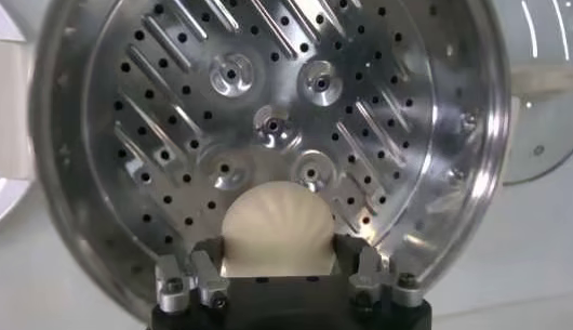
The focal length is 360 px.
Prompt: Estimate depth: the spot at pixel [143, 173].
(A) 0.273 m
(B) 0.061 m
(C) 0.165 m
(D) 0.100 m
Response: A

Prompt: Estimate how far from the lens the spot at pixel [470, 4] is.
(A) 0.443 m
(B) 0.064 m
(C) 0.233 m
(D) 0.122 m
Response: C

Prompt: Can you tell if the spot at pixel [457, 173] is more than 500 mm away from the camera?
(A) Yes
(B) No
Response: B

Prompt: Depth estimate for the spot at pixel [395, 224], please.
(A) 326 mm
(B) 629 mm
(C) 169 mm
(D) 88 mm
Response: A

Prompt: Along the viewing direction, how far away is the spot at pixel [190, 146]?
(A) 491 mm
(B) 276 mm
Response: B

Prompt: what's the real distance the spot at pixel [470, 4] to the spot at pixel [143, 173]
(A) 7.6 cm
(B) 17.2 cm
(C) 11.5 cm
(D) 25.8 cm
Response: D

